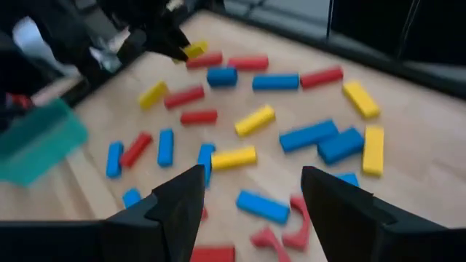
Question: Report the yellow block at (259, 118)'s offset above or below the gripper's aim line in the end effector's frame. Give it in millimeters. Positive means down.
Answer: 71

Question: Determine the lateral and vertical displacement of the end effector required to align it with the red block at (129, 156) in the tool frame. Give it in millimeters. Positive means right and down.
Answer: [-215, 150]

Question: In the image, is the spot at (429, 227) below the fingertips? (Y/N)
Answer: Y

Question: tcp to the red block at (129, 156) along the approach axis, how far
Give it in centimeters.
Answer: 32

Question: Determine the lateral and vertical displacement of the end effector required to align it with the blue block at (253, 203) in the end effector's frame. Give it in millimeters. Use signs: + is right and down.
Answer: [16, 163]

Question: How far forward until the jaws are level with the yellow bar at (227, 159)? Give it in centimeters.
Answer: 26

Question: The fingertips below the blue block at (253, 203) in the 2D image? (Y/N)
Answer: N

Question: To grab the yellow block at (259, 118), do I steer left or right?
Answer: right

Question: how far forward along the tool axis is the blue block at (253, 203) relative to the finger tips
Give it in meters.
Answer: 0.19

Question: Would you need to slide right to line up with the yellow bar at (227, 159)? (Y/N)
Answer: N

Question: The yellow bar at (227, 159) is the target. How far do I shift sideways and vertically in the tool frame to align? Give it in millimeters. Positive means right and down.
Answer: [-22, 126]

